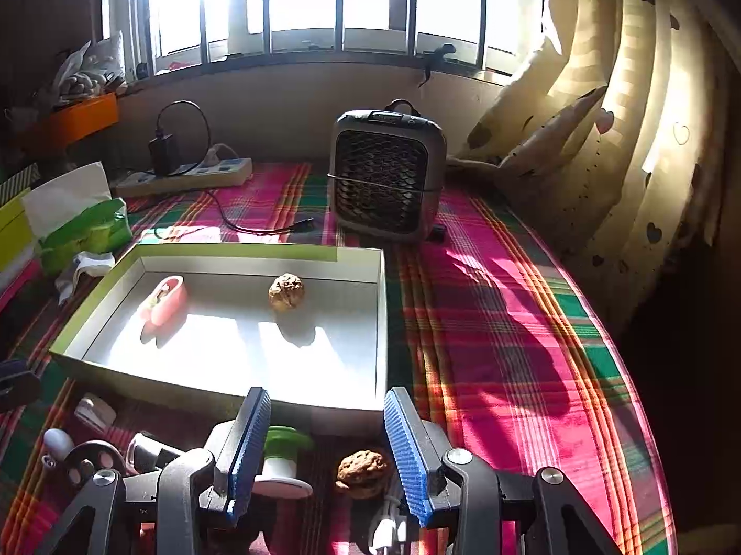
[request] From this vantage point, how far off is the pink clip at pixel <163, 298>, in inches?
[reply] It's about 9.6 in away.
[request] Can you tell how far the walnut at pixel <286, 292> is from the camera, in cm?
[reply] 24.0 cm or so.
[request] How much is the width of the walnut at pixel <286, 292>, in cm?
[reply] About 2.6 cm, judging by the image.
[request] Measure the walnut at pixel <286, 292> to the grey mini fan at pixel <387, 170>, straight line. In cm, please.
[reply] Close to 15.3 cm.
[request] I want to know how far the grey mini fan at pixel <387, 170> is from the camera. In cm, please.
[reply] Around 27.9 cm.
